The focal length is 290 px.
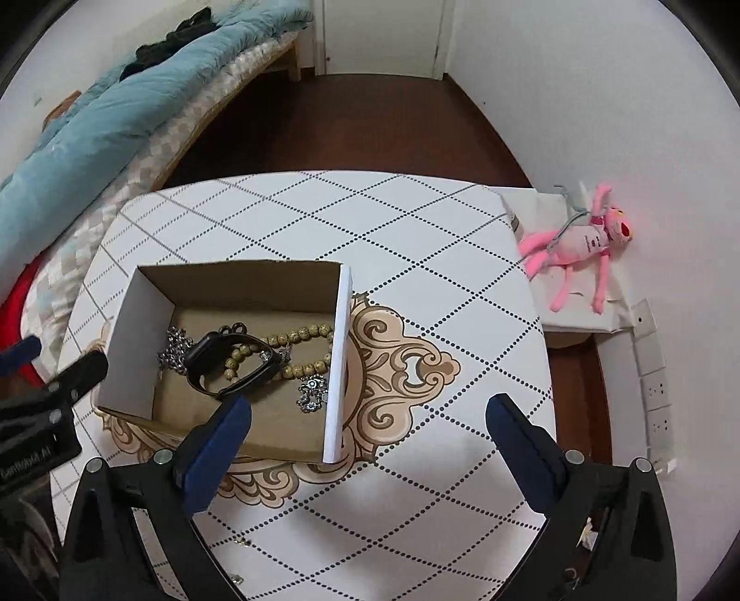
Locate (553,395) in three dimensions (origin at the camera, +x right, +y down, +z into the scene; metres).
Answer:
(0.503, 0.220, 0.628)

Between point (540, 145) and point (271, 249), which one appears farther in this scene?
point (540, 145)

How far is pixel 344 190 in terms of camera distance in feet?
0.979

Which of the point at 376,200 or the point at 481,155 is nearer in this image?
the point at 376,200

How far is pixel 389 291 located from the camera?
0.804 ft

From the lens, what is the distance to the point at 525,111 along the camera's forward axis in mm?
775

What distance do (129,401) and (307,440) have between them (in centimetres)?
14.9

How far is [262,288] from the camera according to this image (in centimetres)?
19.8

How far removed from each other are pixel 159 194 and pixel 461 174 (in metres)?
1.035

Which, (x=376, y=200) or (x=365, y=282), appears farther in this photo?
(x=376, y=200)

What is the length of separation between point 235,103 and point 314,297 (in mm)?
1872

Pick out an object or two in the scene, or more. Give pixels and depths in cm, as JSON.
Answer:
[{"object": "table", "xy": [416, 222], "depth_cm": 28.1}, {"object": "cardboard box", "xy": [139, 333], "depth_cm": 17.6}]

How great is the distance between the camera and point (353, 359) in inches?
8.59

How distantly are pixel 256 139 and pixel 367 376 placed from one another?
130.3 centimetres

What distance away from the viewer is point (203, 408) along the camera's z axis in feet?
0.633

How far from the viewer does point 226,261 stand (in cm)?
17.1

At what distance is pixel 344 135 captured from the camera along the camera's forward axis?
107.5 cm

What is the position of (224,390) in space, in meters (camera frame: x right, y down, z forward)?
(-0.104, 0.055, 0.183)
